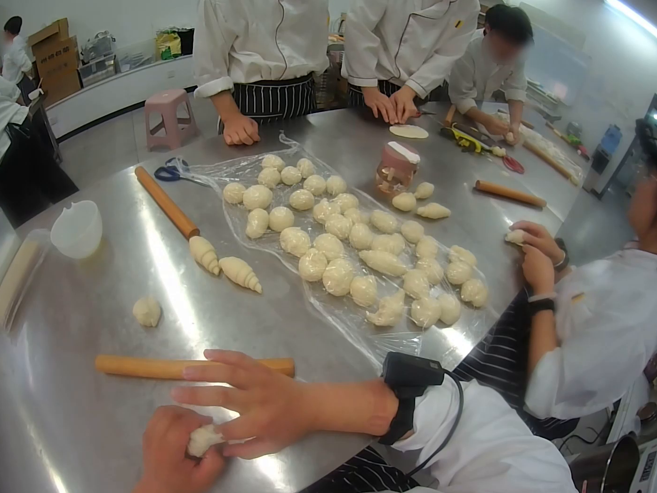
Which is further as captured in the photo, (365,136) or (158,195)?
(365,136)

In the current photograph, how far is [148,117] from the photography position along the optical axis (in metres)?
1.669

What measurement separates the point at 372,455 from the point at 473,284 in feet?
1.242

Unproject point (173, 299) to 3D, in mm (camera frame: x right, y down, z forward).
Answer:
(-243, 81, 400)

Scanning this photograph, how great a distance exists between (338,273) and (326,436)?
0.243 meters

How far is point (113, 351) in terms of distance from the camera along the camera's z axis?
0.327 m

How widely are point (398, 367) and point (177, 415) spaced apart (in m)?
0.241

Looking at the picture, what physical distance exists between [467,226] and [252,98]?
0.673 m

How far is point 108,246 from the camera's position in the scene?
1.423ft

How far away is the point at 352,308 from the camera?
0.437m

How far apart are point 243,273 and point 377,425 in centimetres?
28.8

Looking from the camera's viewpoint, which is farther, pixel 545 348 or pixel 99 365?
pixel 545 348

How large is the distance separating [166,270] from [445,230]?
55.8cm

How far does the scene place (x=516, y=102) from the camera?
1.004 metres

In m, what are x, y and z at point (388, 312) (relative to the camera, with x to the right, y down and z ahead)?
(0.091, 0.098, 0.418)

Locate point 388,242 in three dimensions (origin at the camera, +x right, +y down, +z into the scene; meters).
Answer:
(0.107, -0.007, 0.509)

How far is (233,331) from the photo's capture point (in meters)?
0.395

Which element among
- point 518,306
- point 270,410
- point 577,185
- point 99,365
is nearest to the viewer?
point 270,410

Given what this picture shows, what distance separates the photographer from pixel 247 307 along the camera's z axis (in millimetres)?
422

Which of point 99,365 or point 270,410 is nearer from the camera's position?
point 270,410

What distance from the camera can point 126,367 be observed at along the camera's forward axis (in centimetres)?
29.1

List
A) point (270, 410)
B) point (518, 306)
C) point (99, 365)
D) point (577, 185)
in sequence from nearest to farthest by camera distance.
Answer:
point (270, 410), point (99, 365), point (518, 306), point (577, 185)

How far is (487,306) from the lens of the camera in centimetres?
47.2
